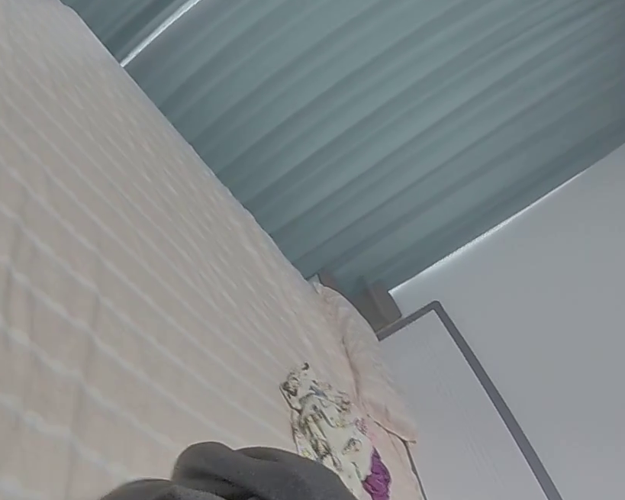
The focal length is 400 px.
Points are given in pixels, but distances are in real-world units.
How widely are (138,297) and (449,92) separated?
5.682 ft

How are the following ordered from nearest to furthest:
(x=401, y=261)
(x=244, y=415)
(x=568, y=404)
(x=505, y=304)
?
(x=244, y=415), (x=568, y=404), (x=505, y=304), (x=401, y=261)

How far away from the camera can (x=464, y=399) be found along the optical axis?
58.22 inches

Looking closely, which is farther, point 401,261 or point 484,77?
point 401,261

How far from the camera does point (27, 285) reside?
40.1cm

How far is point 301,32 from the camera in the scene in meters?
1.601

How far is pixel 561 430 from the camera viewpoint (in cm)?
117.0

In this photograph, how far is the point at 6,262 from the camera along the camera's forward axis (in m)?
0.391

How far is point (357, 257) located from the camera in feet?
7.192

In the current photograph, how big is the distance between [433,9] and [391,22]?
21.0 centimetres

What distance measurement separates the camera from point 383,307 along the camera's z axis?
2122 millimetres

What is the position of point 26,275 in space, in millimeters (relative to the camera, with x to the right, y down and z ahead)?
(-343, 21, 409)

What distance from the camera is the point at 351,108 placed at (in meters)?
1.786

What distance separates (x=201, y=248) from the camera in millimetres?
950

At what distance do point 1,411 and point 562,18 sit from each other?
8.075 feet

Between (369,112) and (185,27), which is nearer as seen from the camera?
(185,27)

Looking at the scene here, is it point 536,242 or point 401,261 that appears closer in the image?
point 536,242

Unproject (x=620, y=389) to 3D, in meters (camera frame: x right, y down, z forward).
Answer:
(1.111, 0.459, 1.149)

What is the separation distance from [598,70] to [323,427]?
90.54 inches

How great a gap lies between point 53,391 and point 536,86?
7.483ft

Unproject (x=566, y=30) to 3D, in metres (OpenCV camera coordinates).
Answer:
(1.276, -1.144, 1.712)

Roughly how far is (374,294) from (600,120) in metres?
1.662

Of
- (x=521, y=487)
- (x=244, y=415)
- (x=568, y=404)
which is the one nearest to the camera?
(x=244, y=415)
